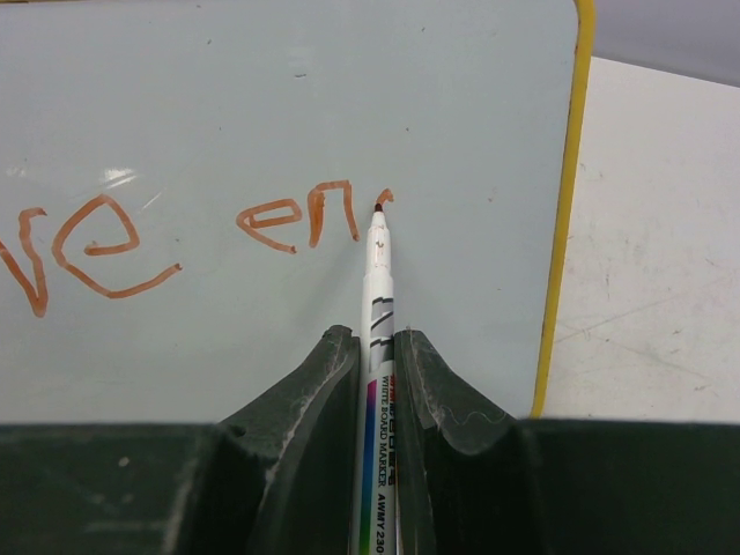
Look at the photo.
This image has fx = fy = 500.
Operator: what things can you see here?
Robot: whiteboard, marker, dark gripper fingers, orange writing
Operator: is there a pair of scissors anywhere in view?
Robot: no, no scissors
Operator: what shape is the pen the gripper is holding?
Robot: it's a long, thin cylinder that narrows to a tip.
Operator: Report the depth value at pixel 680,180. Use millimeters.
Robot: approximately 398 mm
